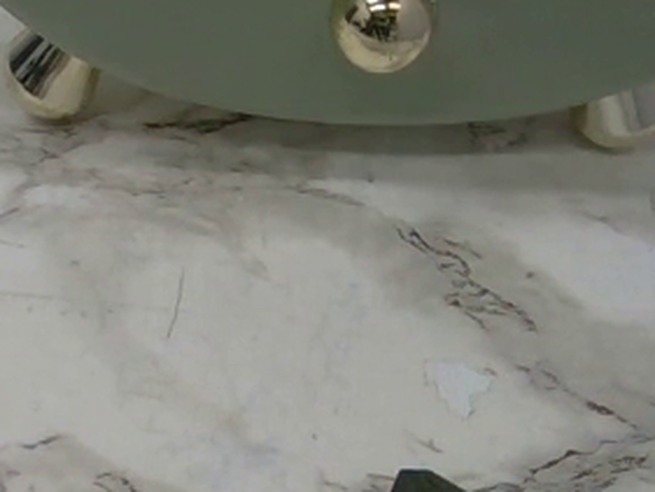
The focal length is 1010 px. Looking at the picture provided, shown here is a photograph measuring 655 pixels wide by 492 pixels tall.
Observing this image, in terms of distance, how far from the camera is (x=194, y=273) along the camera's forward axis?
0.251m

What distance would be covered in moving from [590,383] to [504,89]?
72mm

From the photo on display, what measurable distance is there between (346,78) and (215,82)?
0.030 m

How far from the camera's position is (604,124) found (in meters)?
0.292

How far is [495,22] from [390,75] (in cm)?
2.5

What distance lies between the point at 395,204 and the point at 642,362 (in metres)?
0.072

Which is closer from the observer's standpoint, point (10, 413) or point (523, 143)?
point (10, 413)

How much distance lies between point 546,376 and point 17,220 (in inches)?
5.32

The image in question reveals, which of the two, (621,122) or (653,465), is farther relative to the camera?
(621,122)

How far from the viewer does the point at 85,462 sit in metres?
0.213

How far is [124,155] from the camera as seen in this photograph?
0.892 feet

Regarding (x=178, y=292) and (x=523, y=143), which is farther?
(x=523, y=143)

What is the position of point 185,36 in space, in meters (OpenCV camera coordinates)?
(-0.033, -0.048, 0.235)

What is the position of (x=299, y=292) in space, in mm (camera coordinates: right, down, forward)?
(-7, 12, 253)

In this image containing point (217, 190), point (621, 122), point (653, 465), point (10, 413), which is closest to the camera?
point (10, 413)

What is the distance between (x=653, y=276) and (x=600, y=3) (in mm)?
74

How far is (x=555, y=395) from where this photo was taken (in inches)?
9.72

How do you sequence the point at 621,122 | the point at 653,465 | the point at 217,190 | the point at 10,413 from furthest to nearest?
the point at 621,122 → the point at 217,190 → the point at 653,465 → the point at 10,413

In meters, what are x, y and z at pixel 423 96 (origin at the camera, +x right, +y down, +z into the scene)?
(0.021, -0.035, 0.253)

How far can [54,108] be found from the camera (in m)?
0.265

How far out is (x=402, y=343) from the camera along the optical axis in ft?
0.817

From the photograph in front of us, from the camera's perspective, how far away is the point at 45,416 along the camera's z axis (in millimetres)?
219

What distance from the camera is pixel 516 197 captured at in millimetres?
285
